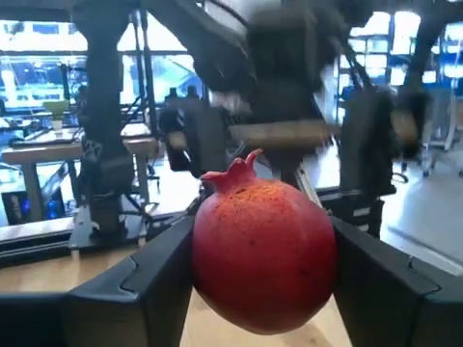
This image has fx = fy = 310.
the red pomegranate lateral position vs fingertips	3 mm left.
